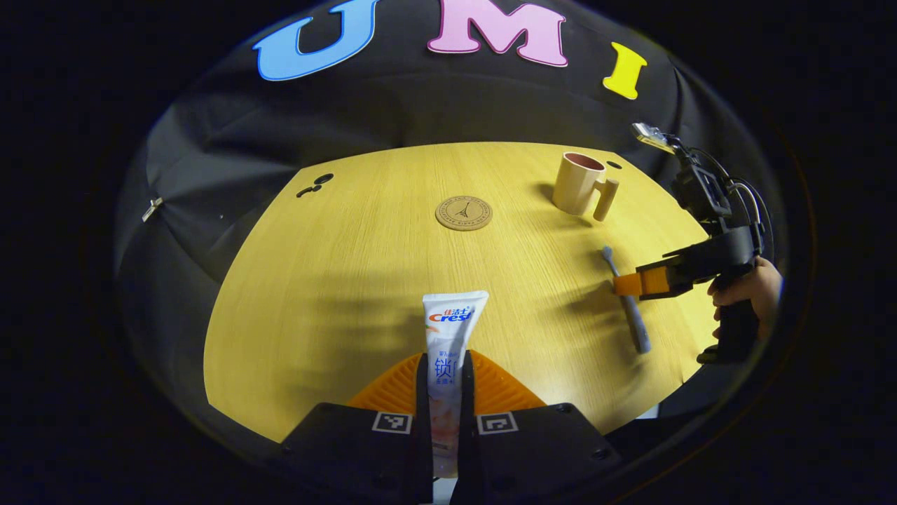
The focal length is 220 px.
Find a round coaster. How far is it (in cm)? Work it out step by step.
Location: (463, 212)
Opposite edges: (435, 213), (492, 213)
Size in the image = 492 − 435 = 57 px
Actual size ≈ 9.3 cm
Distance = focal length × actual size / size in the image = 220 × 9.3 / 57 = 35.9 cm
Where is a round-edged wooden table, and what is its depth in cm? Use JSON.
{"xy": [336, 280], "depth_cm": 27.4}
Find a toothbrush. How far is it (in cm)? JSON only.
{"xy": [627, 301], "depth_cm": 22.7}
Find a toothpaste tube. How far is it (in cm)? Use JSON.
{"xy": [452, 330], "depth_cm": 14.3}
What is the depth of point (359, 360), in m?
0.20
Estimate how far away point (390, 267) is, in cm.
28.7
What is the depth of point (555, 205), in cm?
37.0
